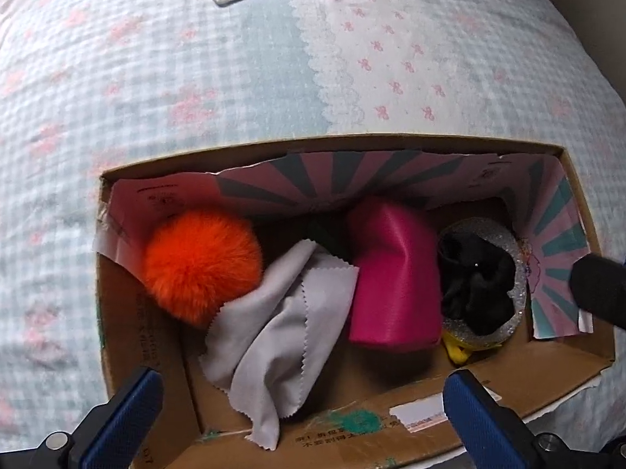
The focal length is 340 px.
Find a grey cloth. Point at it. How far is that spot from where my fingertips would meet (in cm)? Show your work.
Where the fingertips would meet: pixel (303, 363), depth ≈ 13.1 cm
Grey cloth: pixel (269, 341), depth ≈ 18.4 cm
Forward = object depth − fingertip depth = 18.4 − 13.1 = 5.3 cm
Right of the fingertips ≈ -1.9 cm
Down from the fingertips ≈ 0.2 cm
Total distance = √(forward² + right² + down²) = √(5.3² + (-1.9)² + 0.2²) = 5.6 cm
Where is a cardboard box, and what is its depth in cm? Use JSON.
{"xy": [345, 435], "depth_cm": 17.4}
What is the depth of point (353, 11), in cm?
29.1
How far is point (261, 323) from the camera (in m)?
0.19
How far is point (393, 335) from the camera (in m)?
0.19
